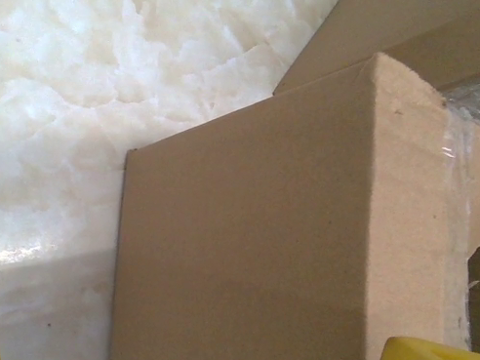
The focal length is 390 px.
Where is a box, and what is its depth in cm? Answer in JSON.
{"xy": [300, 230], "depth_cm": 12.2}
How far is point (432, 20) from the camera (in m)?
0.222
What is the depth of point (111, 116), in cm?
24.4
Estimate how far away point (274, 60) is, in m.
0.328
